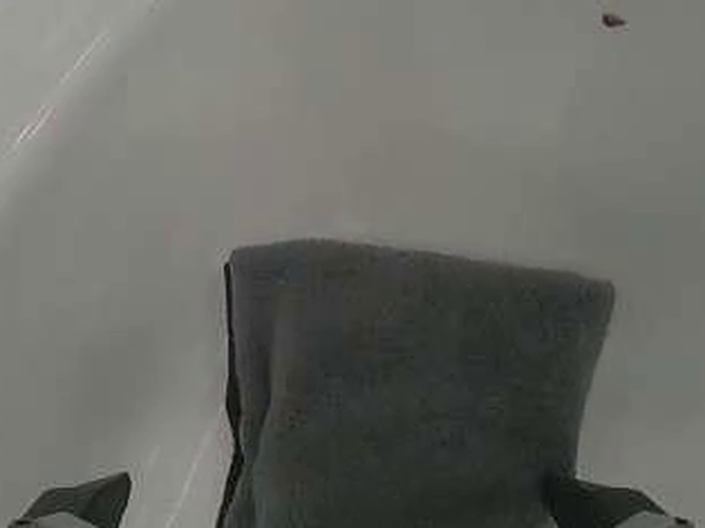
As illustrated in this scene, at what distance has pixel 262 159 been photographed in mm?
235

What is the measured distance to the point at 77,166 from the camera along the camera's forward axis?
0.777 ft

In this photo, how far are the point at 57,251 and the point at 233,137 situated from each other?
0.198ft

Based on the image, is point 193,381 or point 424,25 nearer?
point 424,25

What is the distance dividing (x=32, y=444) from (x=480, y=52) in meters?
0.168

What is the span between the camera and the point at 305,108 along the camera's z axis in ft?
0.746

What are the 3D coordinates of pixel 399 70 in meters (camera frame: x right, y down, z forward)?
(0.011, -0.048, 0.219)

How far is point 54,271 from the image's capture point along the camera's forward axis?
9.56 inches

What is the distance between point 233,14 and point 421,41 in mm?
52

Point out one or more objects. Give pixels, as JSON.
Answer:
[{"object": "grey towel", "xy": [406, 397]}]

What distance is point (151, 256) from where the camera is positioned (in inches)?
9.82

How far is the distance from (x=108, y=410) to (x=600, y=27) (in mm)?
176

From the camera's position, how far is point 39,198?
9.21 inches

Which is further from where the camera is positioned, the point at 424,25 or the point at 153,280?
the point at 153,280

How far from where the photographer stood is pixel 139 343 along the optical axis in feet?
0.858

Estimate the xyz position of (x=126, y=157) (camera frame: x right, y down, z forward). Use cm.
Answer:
(-6.3, -2.9, 23.9)

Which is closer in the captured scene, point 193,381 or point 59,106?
point 59,106

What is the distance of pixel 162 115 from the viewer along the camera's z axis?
236 millimetres
